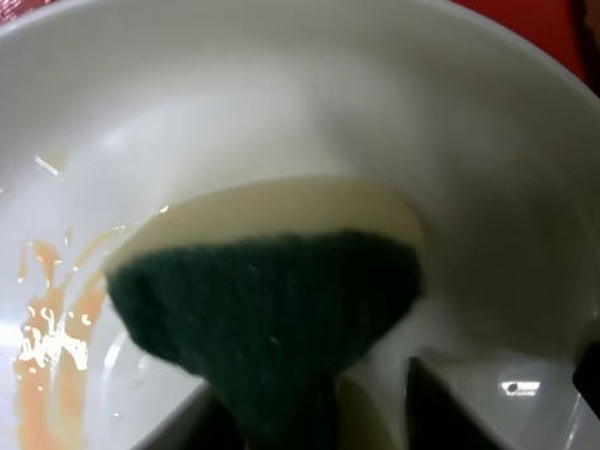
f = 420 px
To get the sponge onto the white plate located at (172, 98), is the required image direction down or up?
up
quick one: does the sponge move right or left to get to the white plate located at (172, 98)?
left
